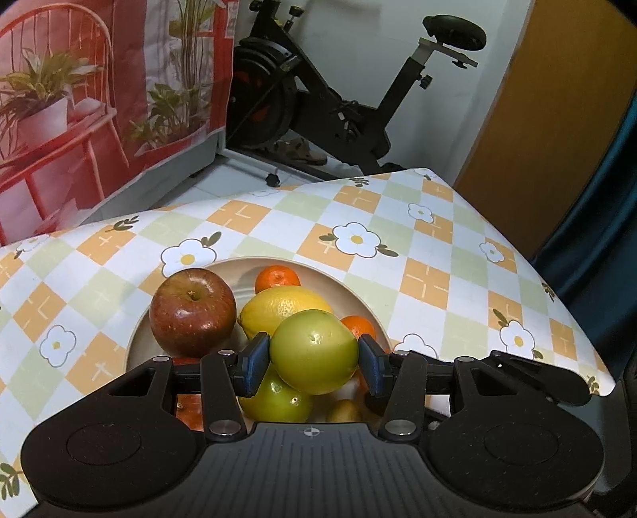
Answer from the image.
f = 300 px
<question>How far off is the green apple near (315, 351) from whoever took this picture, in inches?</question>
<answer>~5.5 in</answer>
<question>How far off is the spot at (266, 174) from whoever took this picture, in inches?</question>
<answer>~48.0 in</answer>
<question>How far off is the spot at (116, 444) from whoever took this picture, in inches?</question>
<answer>~1.8 in</answer>
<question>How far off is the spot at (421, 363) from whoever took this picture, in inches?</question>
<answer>~3.8 in</answer>
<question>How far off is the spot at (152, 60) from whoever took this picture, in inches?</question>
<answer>~23.0 in</answer>
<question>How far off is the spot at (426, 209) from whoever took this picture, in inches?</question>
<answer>~15.4 in</answer>
